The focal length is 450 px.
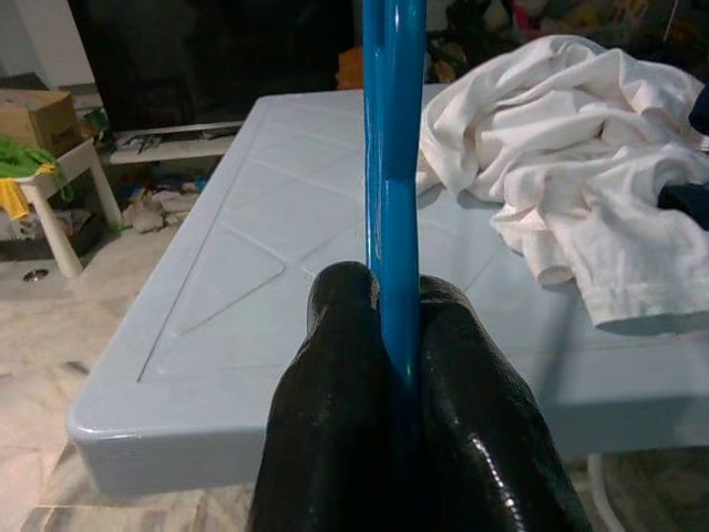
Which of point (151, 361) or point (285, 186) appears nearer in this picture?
point (151, 361)

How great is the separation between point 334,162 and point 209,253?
0.714 ft

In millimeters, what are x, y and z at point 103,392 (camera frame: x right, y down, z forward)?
(-121, 60, 212)

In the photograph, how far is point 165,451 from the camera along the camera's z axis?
20.0 cm

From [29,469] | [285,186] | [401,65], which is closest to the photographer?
[401,65]

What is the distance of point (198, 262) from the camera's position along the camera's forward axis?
0.31 m

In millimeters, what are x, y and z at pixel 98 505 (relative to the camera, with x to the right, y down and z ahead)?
(-546, 504, 943)

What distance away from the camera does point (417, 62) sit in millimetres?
70

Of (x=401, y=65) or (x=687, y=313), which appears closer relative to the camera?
(x=401, y=65)

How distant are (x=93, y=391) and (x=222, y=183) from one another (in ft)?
0.92

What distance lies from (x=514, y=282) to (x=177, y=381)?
0.652ft

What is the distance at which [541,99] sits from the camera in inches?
13.01

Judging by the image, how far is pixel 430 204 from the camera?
1.231ft

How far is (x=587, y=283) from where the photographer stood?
23.9 cm

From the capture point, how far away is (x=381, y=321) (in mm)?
71

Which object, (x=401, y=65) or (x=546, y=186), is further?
(x=546, y=186)

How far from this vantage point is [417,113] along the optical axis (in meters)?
0.07

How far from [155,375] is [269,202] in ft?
0.70

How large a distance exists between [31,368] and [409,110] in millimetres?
1580

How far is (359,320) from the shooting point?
7.1 centimetres

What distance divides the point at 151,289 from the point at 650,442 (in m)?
0.29

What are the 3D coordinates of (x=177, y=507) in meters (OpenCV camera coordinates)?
(-0.374, 0.502, 0.933)

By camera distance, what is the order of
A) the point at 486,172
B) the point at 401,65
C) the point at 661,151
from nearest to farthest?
the point at 401,65 → the point at 661,151 → the point at 486,172
